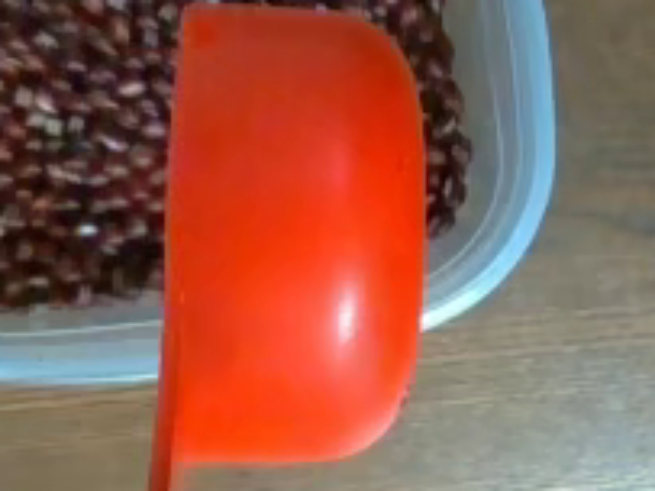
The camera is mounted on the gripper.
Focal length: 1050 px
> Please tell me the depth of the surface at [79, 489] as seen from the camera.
30.3 centimetres
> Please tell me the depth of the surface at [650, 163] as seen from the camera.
30.8 centimetres
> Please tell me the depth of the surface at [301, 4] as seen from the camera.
25.2 centimetres
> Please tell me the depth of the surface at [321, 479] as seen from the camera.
30.8 centimetres
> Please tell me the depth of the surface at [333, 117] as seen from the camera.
9.7 centimetres
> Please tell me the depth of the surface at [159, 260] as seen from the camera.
25.1 centimetres
